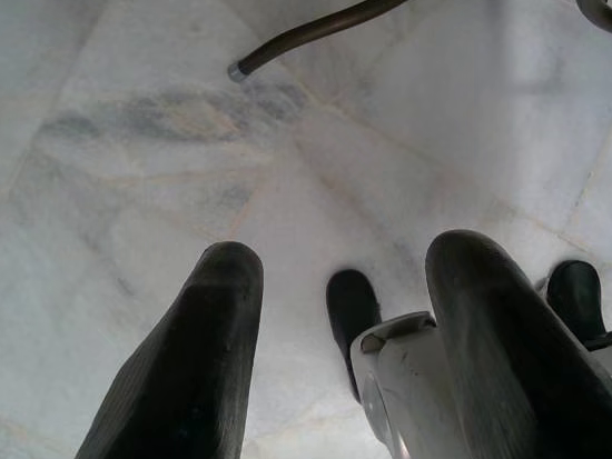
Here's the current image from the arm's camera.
what is distance of pixel x=23, y=168 to the camera
(in centimeters) Return JSON. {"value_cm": 67.9}
Estimate depth: pixel x=486, y=295. (in centimeters) Return JSON. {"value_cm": 8.0}
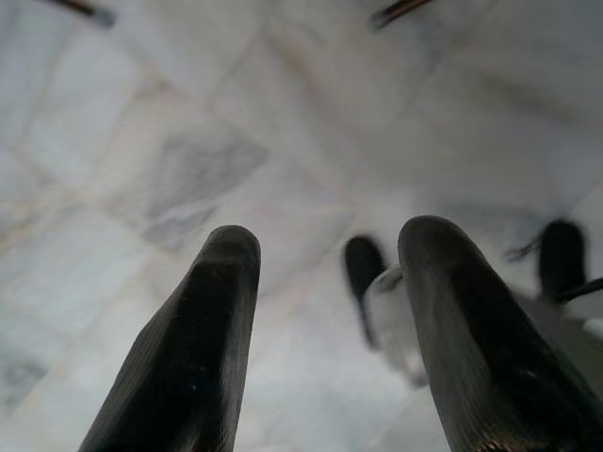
what is distance of pixel x=59, y=185 to the camera
(in centimeters) Return JSON. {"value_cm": 69.5}
Estimate depth: pixel x=262, y=179. (in centimeters) Return JSON. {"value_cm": 65.4}
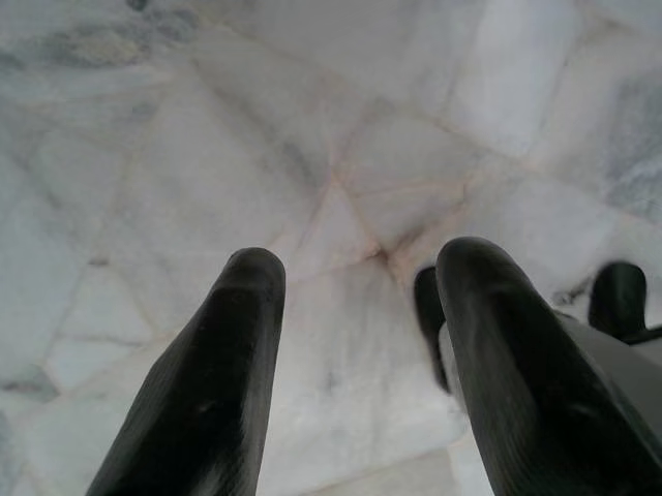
what is distance of pixel x=393, y=383 to the camera
(in centimeters) Return JSON. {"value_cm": 64.8}
Estimate depth: pixel x=623, y=255. (in centimeters) Return JSON. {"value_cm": 62.6}
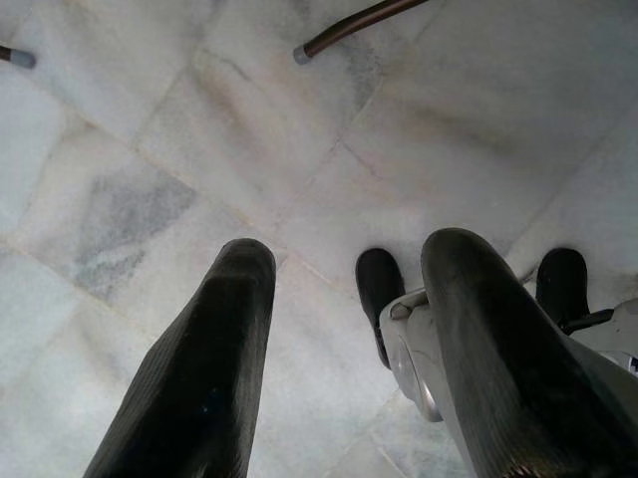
what is distance of pixel x=483, y=199 to the camera
(in centimeters) Return JSON. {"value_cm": 64.1}
Estimate depth: pixel x=35, y=296. (in centimeters) Return JSON. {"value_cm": 69.4}
